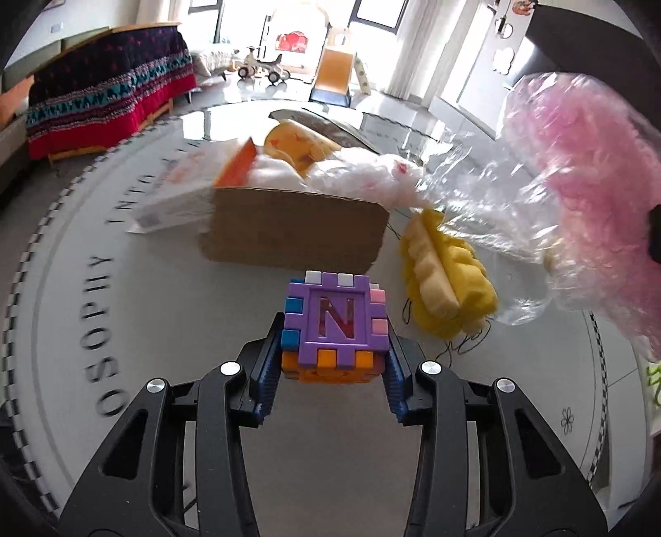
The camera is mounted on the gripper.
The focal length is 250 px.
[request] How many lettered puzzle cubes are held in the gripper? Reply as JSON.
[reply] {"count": 1}
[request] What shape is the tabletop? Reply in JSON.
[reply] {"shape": "round"}
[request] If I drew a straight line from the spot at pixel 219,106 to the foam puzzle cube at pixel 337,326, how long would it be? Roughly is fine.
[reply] 0.44 m
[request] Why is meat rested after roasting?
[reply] so it keeps its juices
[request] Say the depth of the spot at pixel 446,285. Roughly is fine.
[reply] 0.15 m
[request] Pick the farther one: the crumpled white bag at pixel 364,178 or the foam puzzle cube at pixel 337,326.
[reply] the crumpled white bag
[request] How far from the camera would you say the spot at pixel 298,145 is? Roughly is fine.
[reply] 0.21 m
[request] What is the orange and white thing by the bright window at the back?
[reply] a children's slide
